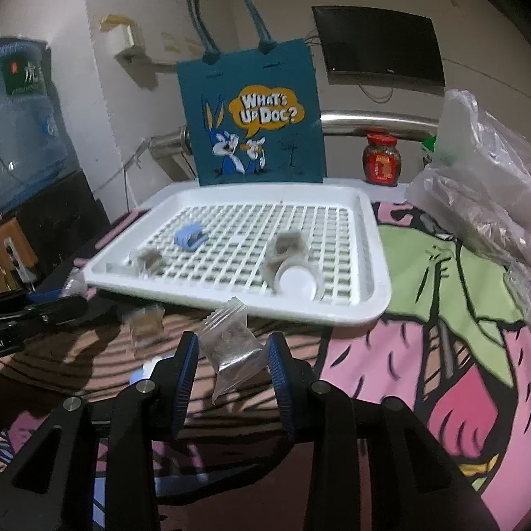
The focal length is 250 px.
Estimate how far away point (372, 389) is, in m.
0.135
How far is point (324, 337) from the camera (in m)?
0.180
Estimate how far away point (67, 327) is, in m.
0.240
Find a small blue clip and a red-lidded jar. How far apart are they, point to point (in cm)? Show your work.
Small blue clip: pixel (189, 237), depth ≈ 28.1 cm
Red-lidded jar: pixel (382, 159), depth ≈ 37.7 cm
Gap across the image ≈ 37.7 cm
Depth gap = 37.7 − 28.1 = 9.6 cm
Distance = √(gap across the image² + depth gap²) = √(37.7² + 9.6²) = 38.9 cm
